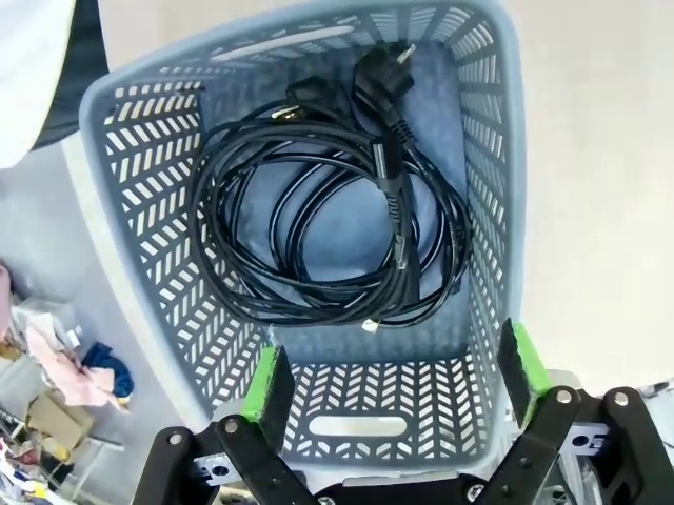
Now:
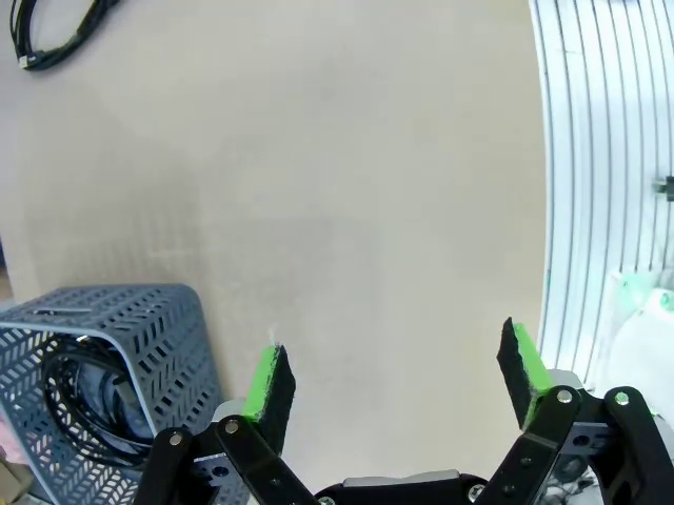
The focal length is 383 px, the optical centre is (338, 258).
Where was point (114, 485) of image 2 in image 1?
hidden
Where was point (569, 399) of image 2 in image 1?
on the gripper
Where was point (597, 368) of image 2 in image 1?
out of view
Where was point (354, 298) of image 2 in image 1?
[623, 64]
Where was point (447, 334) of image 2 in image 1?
out of view
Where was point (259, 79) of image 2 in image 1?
out of view
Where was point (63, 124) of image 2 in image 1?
out of view
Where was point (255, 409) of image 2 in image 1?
on the gripper
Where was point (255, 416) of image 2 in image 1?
on the gripper
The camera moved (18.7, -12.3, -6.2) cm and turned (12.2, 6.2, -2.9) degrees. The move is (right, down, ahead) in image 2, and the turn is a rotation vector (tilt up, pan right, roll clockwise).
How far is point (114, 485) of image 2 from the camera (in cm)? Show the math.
In image 1: hidden, so can't triangulate
Depth ≈ 39.0 cm
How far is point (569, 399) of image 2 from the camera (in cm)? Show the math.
In image 1: it moves with the camera, so can't triangulate
Depth ≈ 8.3 cm
